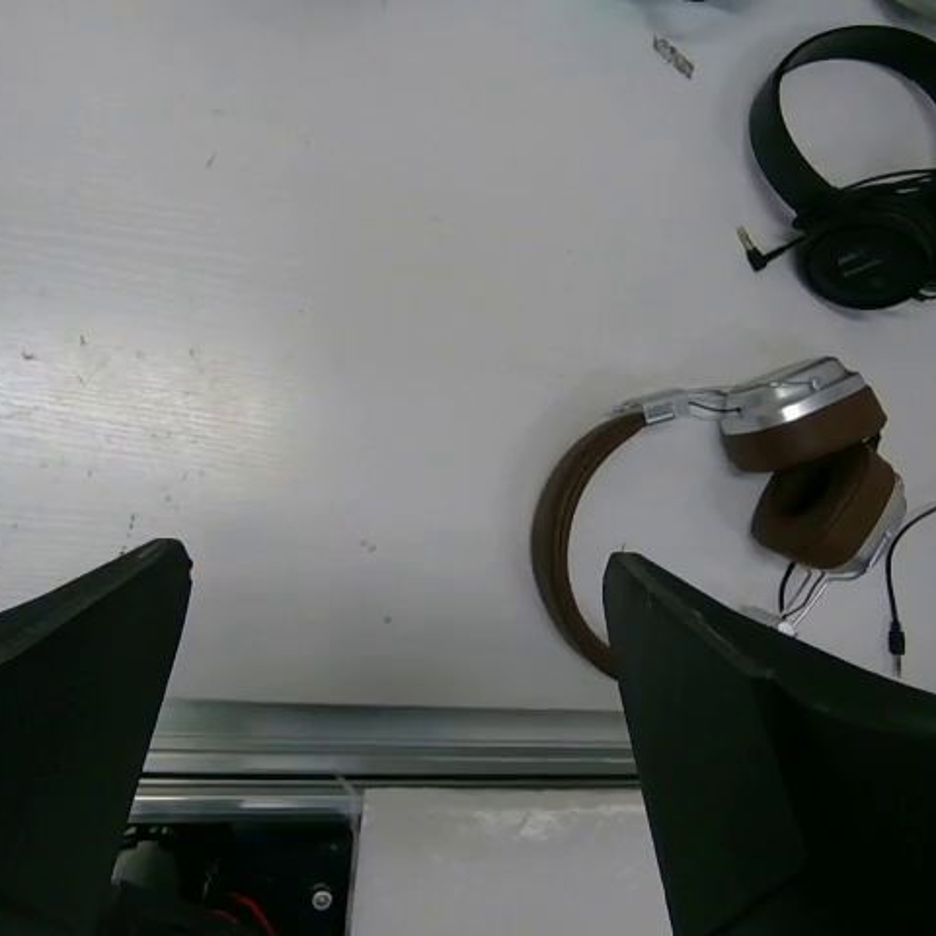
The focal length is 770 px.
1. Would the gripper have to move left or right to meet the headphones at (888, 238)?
It's right for the headphones at (888, 238).
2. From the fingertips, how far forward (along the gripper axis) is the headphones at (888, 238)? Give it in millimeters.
Close to 283 millimetres.
